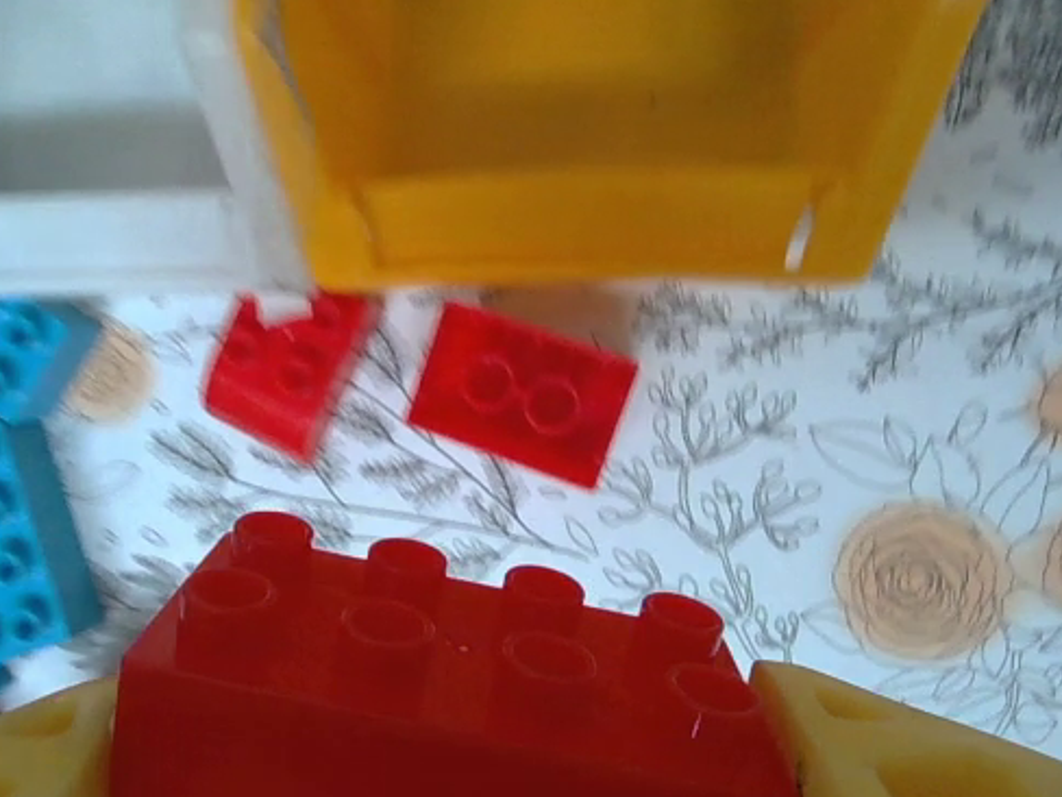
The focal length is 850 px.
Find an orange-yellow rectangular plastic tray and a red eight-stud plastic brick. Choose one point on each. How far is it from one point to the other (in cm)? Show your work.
Orange-yellow rectangular plastic tray: at (523, 77), depth ≈ 21.7 cm
Red eight-stud plastic brick: at (519, 752), depth ≈ 7.4 cm
Offset across the image ≈ 11.4 cm
Depth offset = 21.7 - 7.4 = 14.3 cm
Total distance = sqrt(offset across the image^2 + depth offset^2) = sqrt(11.4^2 + 14.3^2) = 18.3 cm
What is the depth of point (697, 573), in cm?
21.4
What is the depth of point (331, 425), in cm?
22.8
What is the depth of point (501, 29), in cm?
21.7
